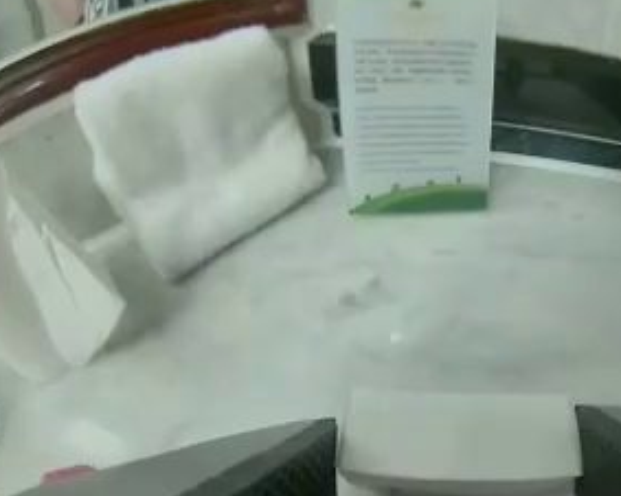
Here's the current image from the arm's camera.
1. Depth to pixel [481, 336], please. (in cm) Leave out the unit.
13.4
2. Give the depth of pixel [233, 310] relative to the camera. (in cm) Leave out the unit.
17.8
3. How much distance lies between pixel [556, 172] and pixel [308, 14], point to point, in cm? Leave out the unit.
23.5
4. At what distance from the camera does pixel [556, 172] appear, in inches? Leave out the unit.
8.6
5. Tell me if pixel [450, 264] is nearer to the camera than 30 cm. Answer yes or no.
Yes.
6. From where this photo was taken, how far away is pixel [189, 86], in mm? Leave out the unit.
191
